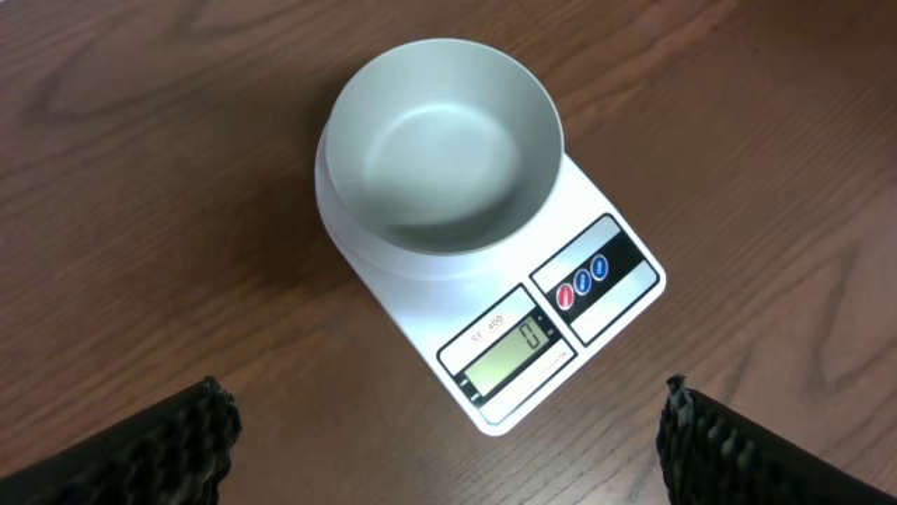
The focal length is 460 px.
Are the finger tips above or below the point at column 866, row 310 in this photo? below
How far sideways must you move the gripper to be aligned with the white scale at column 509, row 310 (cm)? right: 3.5
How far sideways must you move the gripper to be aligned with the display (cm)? right: 4.4
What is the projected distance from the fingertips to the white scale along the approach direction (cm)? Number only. 15.9
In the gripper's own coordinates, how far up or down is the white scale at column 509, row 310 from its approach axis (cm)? down: 7.9
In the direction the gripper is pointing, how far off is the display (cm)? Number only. 15.1
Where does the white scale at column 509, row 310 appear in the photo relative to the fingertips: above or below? above
